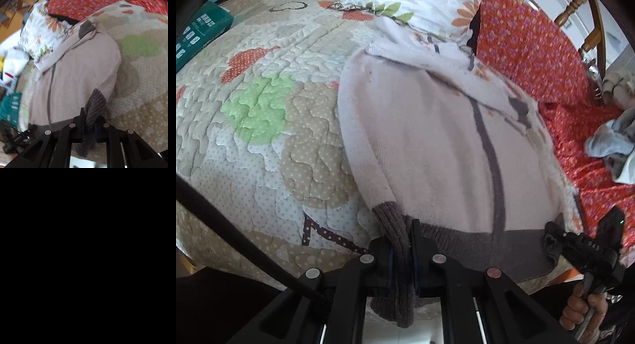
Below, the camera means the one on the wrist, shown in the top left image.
nearest pick (the jacket at (75, 72), point (32, 117)) ... The jacket at (75, 72)
point (122, 81) camera range ... 122 mm
point (92, 72) camera distance ... 169 mm
sensor-to-point (53, 93) distance ... 222 mm
lens-to-point (150, 63) distance ... 100 mm
point (145, 136) distance from lens ... 66 mm
